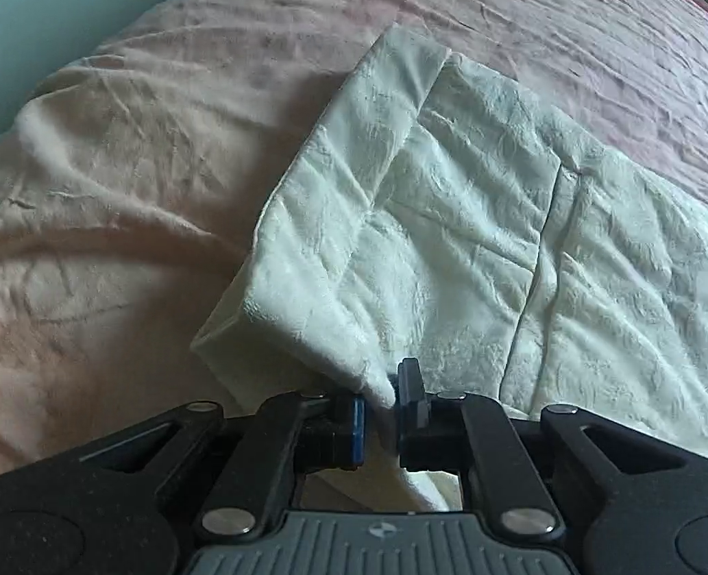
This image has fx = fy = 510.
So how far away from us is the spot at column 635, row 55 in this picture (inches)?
roughly 14.0 inches

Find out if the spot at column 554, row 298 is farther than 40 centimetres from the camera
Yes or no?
no

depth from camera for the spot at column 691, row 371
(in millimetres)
roughly 208 millimetres

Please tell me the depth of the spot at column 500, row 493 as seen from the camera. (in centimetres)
roughly 6.8 centimetres

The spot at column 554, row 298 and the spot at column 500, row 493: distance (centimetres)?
roughly 14.3 centimetres

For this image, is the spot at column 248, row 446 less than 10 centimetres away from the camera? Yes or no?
yes

